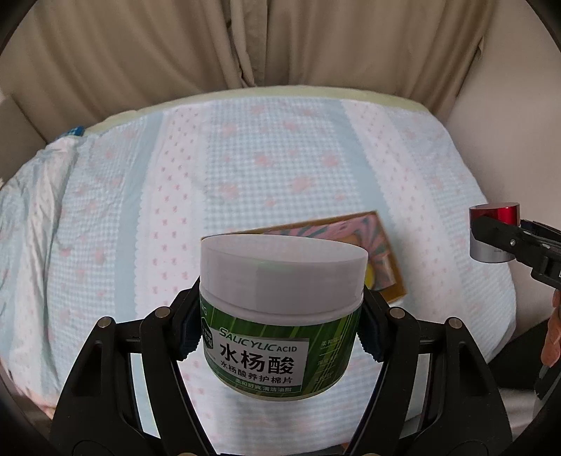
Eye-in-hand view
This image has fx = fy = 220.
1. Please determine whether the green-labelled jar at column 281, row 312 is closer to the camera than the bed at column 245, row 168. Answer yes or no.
yes
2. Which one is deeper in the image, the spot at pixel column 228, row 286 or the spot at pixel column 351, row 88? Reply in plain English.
That would be the spot at pixel column 351, row 88.
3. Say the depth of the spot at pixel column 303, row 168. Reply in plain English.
About 521 millimetres from the camera.
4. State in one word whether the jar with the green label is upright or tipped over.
Upright
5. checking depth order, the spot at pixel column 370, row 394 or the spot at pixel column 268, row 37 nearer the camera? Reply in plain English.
The spot at pixel column 370, row 394, by the look of it.
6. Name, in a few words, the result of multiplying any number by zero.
It is always zero.
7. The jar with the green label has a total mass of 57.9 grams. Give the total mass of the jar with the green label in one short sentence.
The jar has a total mass of 57.9 grams.
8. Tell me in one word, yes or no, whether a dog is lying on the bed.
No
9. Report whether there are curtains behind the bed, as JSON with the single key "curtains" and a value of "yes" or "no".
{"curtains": "yes"}
